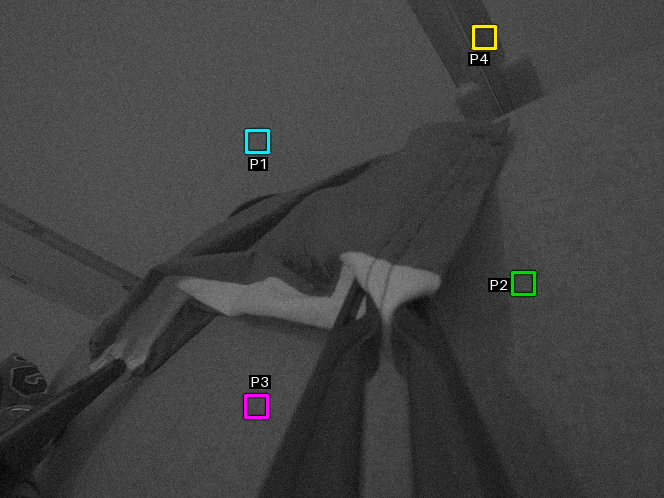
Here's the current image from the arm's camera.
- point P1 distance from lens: 58.3 cm.
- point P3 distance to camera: 16.0 cm.
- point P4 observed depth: 40.7 cm.
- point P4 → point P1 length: 35.6 cm.
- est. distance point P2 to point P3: 12.1 cm.
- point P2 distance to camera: 10.1 cm.
